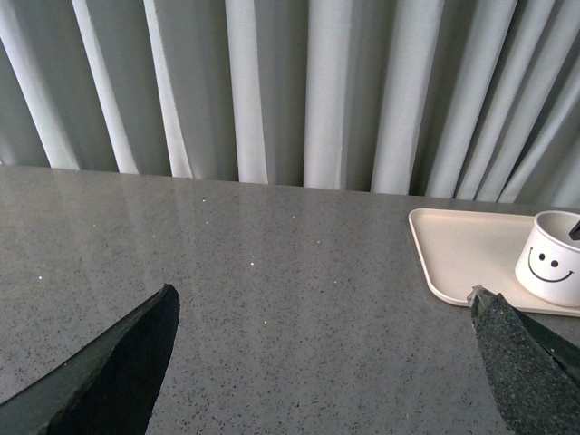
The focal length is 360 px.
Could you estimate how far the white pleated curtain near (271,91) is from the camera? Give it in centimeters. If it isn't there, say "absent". 60.6 centimetres
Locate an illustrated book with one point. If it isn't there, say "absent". absent
